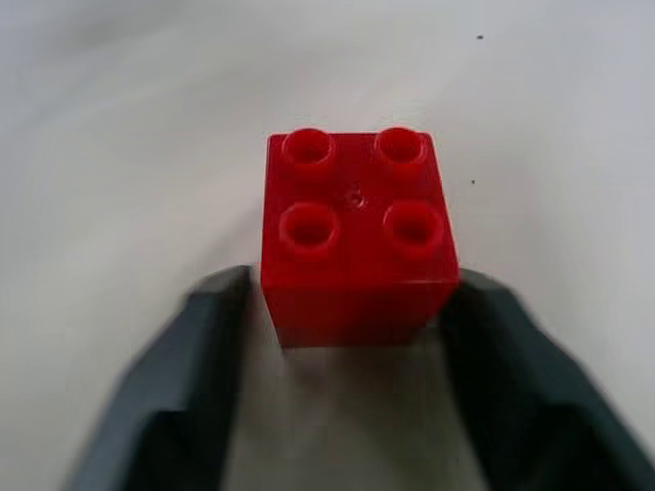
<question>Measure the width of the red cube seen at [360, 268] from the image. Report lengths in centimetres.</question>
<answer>3.5 cm</answer>
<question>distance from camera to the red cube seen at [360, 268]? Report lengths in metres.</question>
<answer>0.071 m</answer>
